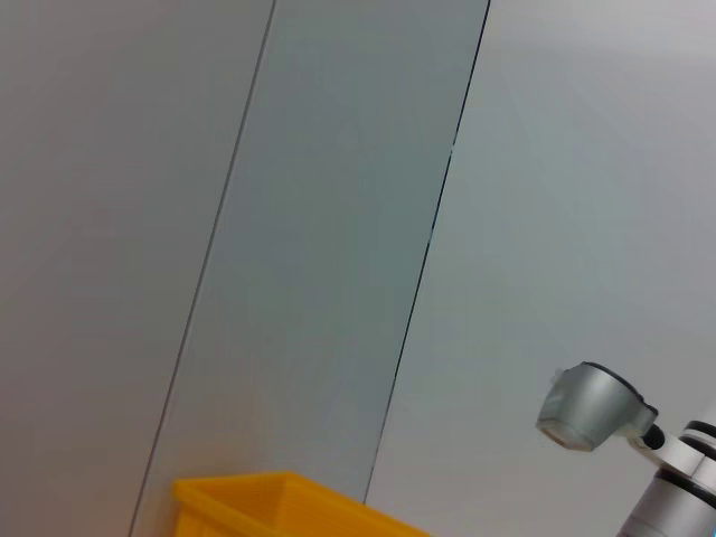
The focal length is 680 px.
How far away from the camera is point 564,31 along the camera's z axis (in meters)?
0.831

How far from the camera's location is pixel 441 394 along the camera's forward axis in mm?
826

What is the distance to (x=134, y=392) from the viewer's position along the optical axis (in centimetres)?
46.9

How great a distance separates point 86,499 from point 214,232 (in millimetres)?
201

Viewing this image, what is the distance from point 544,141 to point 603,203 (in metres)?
0.103

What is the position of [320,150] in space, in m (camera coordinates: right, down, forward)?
(-0.027, -0.108, 0.607)

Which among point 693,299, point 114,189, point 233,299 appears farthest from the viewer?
point 693,299

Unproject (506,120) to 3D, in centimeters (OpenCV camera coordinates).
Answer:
(19.2, -18.7, 84.4)

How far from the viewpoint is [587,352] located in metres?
0.767

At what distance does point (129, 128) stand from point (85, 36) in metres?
0.059

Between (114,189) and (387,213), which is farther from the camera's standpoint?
(387,213)

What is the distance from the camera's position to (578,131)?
80.7cm

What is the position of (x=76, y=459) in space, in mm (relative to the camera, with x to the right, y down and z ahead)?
(-174, 119, 438)

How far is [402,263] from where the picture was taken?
806mm

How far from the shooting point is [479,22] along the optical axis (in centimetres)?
86.7

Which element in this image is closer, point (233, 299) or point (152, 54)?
point (152, 54)

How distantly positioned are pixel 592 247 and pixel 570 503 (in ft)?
0.935

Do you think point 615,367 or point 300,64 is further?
point 615,367

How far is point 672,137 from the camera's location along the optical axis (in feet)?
2.507

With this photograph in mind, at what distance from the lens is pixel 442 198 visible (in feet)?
2.830

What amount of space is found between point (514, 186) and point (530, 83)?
0.424ft

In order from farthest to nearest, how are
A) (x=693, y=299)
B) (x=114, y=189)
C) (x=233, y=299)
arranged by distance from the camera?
(x=693, y=299) → (x=233, y=299) → (x=114, y=189)
